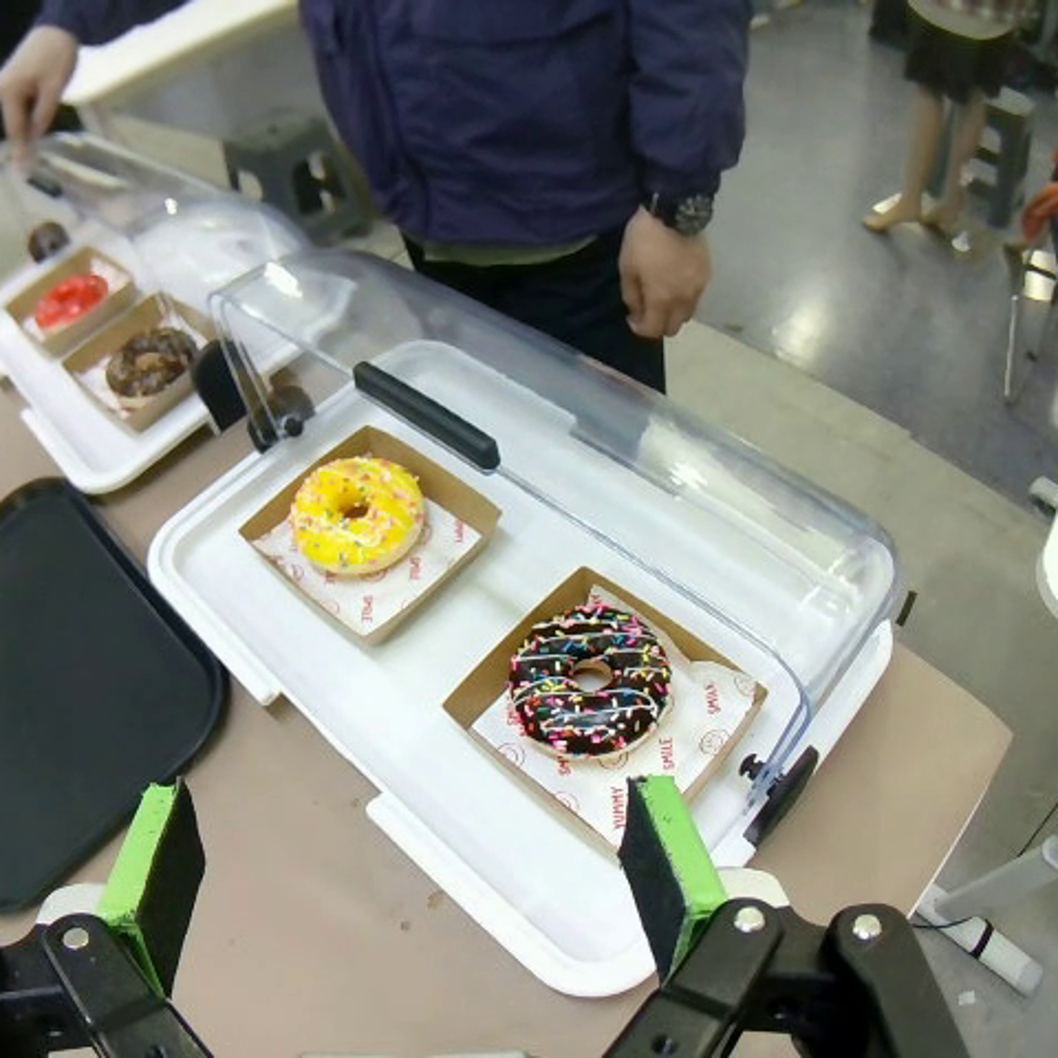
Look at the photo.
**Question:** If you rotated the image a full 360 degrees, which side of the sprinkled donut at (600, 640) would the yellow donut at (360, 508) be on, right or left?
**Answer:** left

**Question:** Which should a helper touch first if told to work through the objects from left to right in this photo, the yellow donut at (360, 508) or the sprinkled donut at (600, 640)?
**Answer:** the yellow donut

